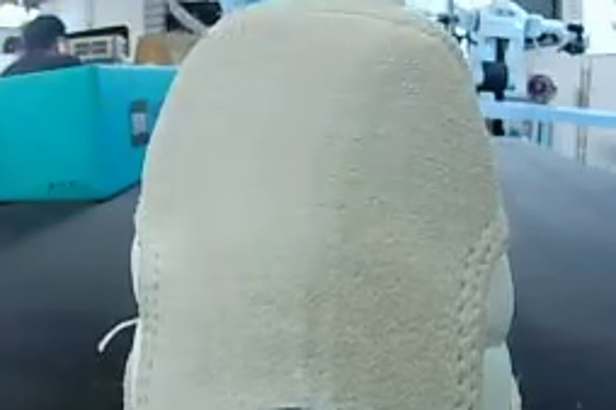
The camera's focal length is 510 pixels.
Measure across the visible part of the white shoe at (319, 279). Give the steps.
Real size ≈ 6.0 cm
Endpoints: (134, 269), (509, 291)
Apparent size = √((509 - 134)² + (291 - 269)²) = 376 px
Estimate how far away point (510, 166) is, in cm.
70.5
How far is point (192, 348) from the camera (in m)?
0.07
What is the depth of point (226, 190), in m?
0.07
